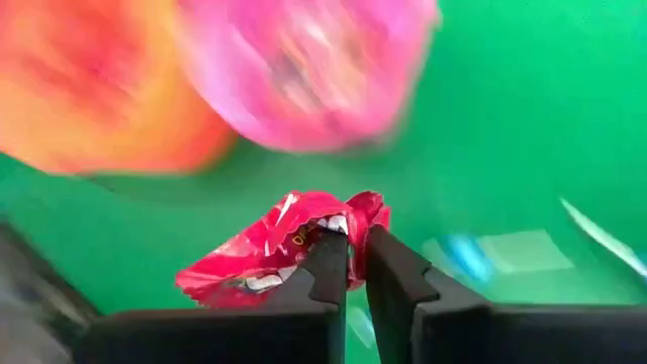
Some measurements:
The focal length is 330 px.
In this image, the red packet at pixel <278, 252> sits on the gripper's left.
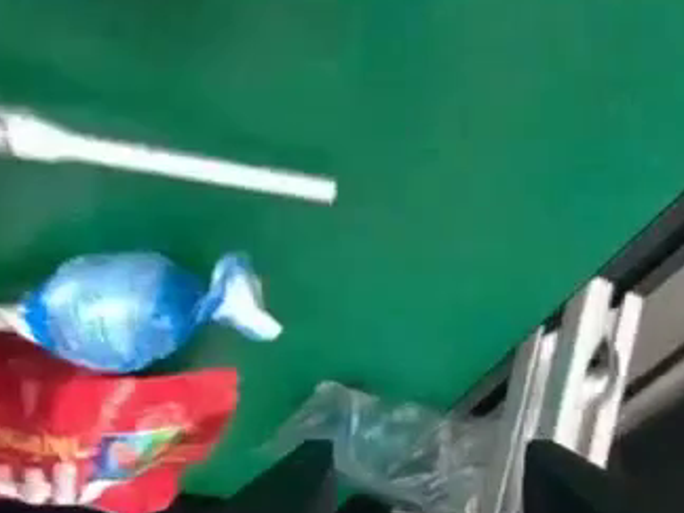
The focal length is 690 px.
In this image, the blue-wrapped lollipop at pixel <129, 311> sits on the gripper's left.
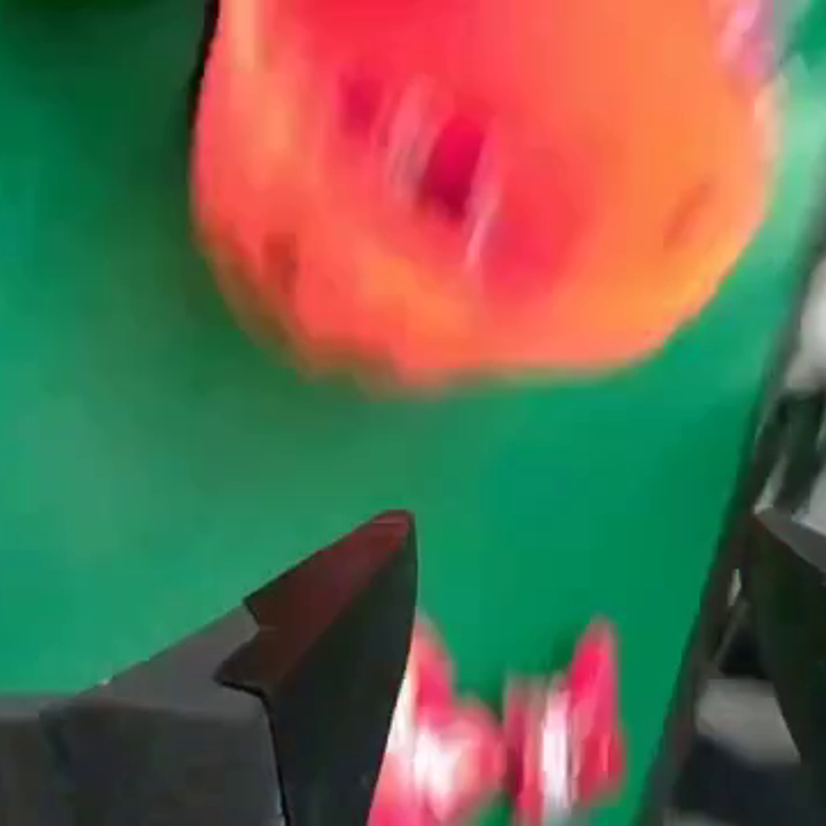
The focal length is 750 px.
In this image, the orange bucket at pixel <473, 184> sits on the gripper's left.
